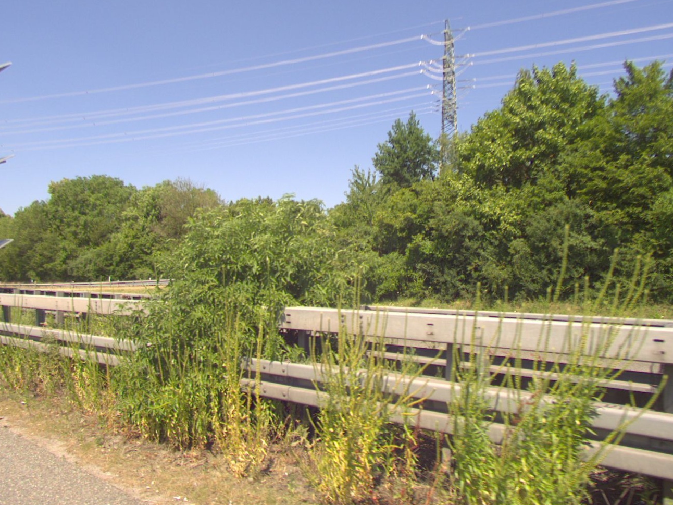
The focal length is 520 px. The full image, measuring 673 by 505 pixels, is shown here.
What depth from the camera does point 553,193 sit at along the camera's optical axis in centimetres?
2679

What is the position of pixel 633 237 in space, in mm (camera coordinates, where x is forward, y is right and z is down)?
(23600, 13007, -621)

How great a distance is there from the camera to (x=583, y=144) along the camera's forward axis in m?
25.6

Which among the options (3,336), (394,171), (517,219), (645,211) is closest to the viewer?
(3,336)

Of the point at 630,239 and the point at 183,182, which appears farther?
the point at 183,182

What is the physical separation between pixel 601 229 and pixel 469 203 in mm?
6707

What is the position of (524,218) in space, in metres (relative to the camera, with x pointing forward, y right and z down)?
(26.39, 9.31, -1.66)

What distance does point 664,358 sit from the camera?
289cm

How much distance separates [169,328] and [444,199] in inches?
946

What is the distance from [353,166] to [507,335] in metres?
35.4

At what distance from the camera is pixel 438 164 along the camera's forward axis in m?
56.2

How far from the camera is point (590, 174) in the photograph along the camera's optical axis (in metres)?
24.4

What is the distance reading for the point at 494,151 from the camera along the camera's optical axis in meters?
28.7

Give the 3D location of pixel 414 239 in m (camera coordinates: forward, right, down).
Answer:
(29.63, 4.35, -0.70)

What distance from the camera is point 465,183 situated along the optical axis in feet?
92.5

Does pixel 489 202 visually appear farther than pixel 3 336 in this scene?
Yes

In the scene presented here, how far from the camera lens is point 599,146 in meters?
24.9

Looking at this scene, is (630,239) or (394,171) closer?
(630,239)

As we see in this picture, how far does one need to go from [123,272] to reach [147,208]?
970cm

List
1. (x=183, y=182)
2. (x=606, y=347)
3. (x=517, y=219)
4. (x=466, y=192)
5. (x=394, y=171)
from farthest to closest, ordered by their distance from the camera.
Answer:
(x=183, y=182) → (x=394, y=171) → (x=466, y=192) → (x=517, y=219) → (x=606, y=347)

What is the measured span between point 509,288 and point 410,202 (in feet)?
90.8

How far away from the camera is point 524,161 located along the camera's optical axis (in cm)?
2817

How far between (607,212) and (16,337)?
77.1 ft
